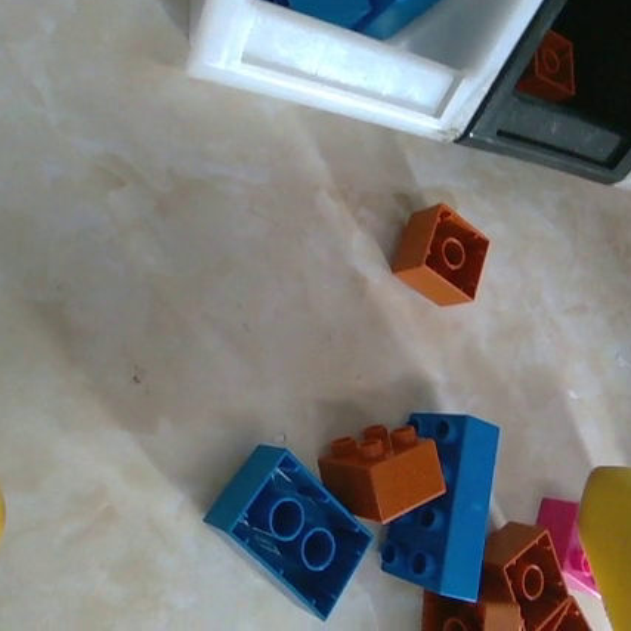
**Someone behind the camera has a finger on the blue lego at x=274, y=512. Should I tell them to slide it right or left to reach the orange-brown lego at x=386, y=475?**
Right.

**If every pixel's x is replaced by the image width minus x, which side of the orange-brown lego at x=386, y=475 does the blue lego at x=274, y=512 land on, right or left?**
Right.

